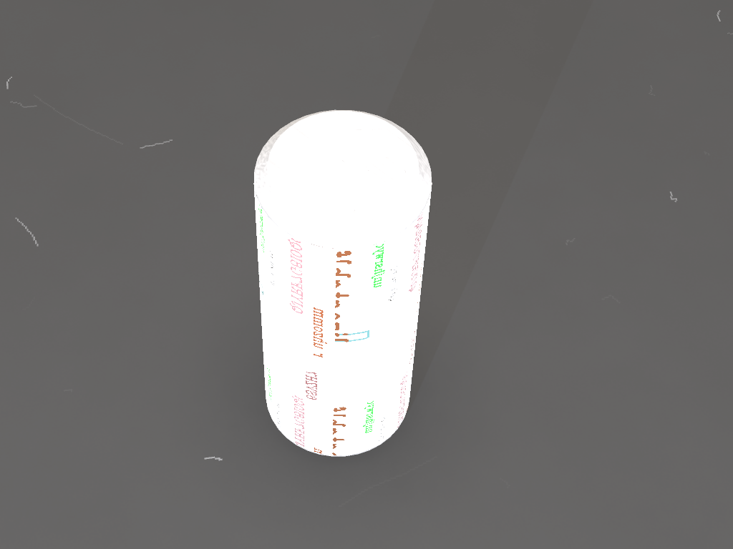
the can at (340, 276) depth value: 423 mm
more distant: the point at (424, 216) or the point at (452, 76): The point at (452, 76)
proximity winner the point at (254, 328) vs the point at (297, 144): The point at (297, 144)
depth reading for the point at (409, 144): 429 mm
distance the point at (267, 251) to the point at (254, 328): 119 mm
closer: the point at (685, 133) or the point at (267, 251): The point at (267, 251)
